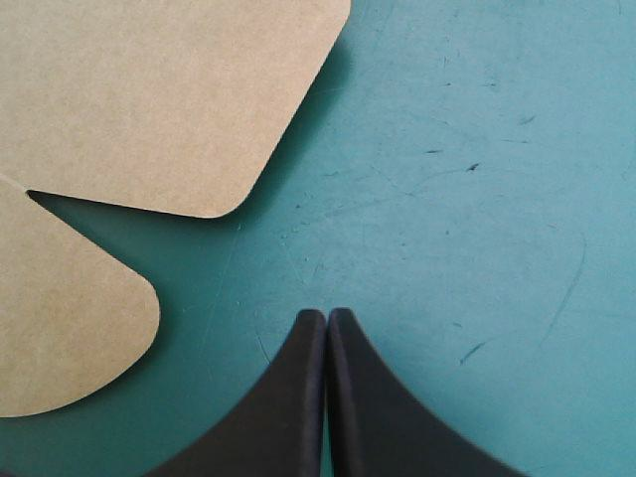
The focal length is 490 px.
Find the depth of point column 41, row 36.
Approximately 250 mm

Please tell me the depth of point column 321, row 242 as seen from the camera.
Approximately 212 mm

If I'm looking through this camera, how far away is point column 224, row 322?
Approximately 205 mm

